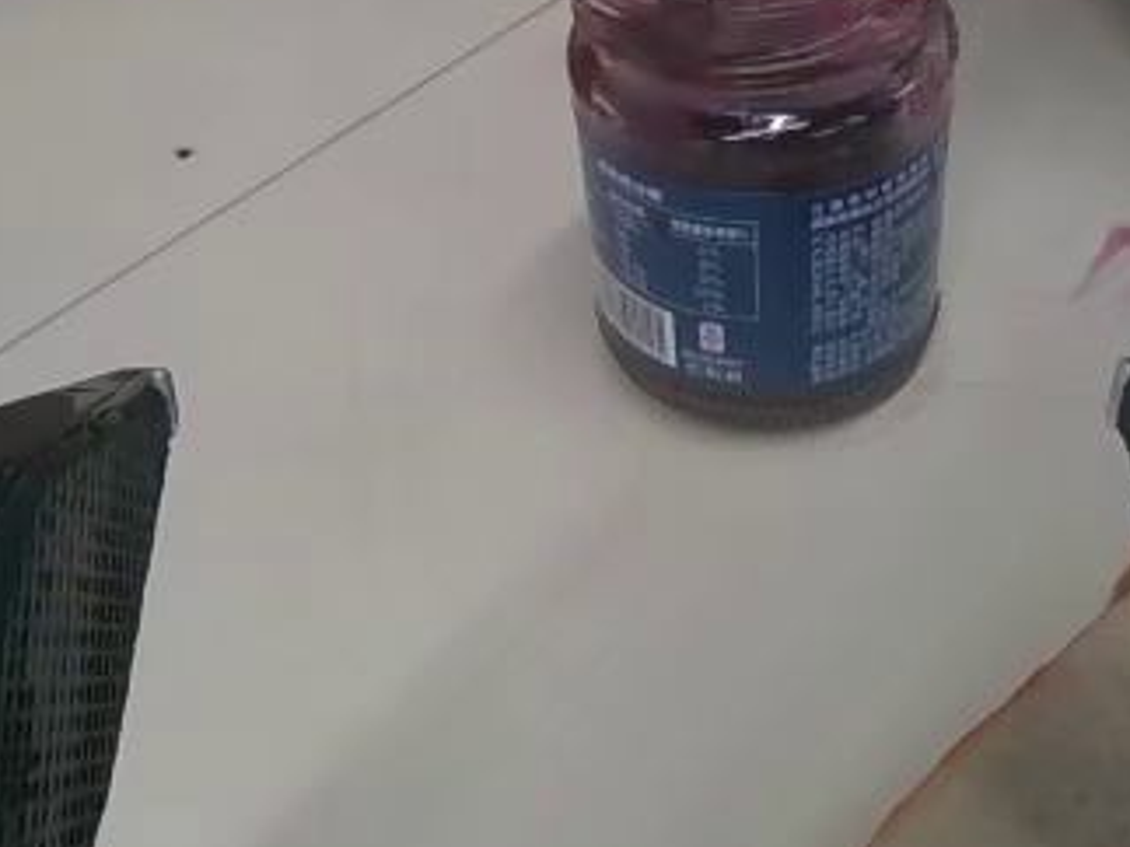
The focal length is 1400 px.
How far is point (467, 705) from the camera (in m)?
0.203
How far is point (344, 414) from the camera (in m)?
0.250
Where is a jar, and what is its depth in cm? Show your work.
Location: (764, 124)
Opposite edges: (580, 151), (947, 123)
Size in the image = √((947 - 580)² + (151 - 123)²) = 368 px
True size ≈ 5.4 cm
Distance from the camera = focal length · true size / size in the image = 1400 · 5.4 / 368 = 20.5 cm
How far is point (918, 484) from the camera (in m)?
0.222
